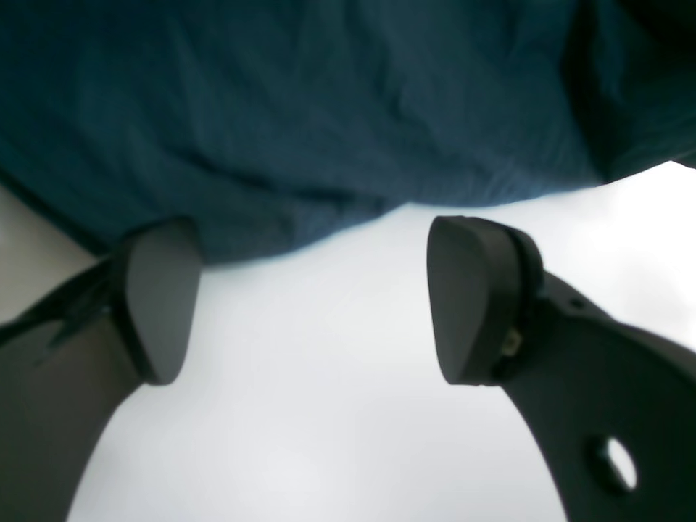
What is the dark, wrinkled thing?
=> a piece of fabric
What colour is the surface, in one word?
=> White
Compared with the spot at pixel x=452, y=403, is the table seen at x=302, y=435 farther from the camera? (yes/no)
=> no
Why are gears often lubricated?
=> Lubrication reduces friction and wear between their teeth.
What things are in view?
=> cloth, gripper fingers, white surface
